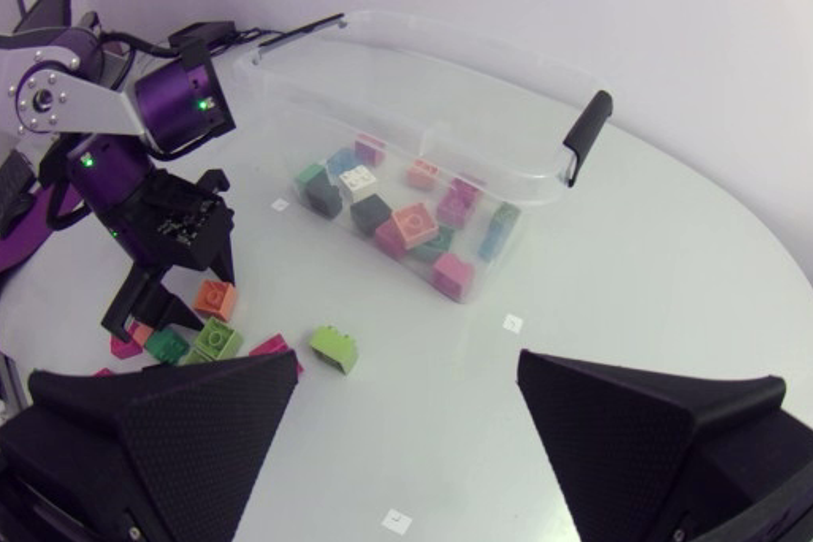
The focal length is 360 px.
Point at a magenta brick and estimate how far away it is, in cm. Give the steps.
Position in the image: (452, 271)
Edges: (433, 264), (470, 286)
Span in the image = √((470 - 433)² + (286 - 264)²) = 43 px
Actual span ≈ 3.6 cm
Depth = focal length × actual span / span in the image = 360 × 3.6 / 43 = 30.1 cm
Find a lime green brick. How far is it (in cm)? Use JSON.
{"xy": [333, 346], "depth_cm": 26.4}
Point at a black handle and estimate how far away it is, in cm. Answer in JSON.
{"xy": [579, 141], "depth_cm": 17.8}
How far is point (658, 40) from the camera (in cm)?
38.5
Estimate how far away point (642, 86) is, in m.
0.46
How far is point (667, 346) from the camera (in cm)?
29.8
